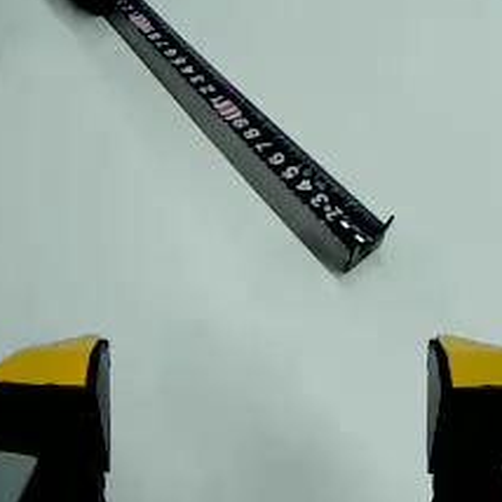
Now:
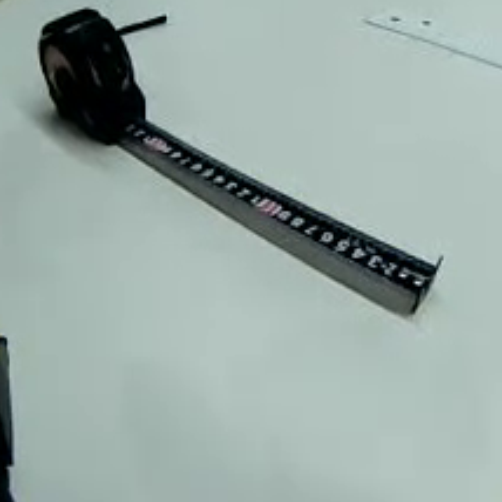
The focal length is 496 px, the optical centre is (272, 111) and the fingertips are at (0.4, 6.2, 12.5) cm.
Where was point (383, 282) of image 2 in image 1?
[321, 227]
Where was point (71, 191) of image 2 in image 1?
[48, 57]
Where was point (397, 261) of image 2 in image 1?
[344, 207]
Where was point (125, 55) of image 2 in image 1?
out of view
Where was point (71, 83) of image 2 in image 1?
out of view
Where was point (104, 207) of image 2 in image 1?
[74, 80]
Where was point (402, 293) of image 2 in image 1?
[338, 246]
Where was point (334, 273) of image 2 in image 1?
[273, 202]
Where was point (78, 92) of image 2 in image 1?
out of view
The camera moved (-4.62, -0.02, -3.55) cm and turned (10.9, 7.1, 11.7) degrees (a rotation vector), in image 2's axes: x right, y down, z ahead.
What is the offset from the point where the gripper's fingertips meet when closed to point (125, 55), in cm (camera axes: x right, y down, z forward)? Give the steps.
In image 1: out of view, so can't triangulate
Depth: about 34.1 cm
Right of the camera: about -10.4 cm
Down from the camera: about -4.0 cm
From the fingertips = (right, down, depth) - fingertips = (-10.4, -4.0, 34.1) - (0.4, 6.2, 12.5) = (-10.8, -10.2, 21.6) cm
Between the fingers? no
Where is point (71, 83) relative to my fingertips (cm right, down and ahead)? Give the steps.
In image 1: out of view, so can't triangulate
Depth: about 33.5 cm
Right of the camera: about -14.4 cm
Down from the camera: about -2.0 cm
From the fingertips = (right, down, depth) - fingertips = (-14.4, -2.0, 33.5) - (0.4, 6.2, 12.5) = (-14.8, -8.2, 21.0) cm
Between the fingers? no
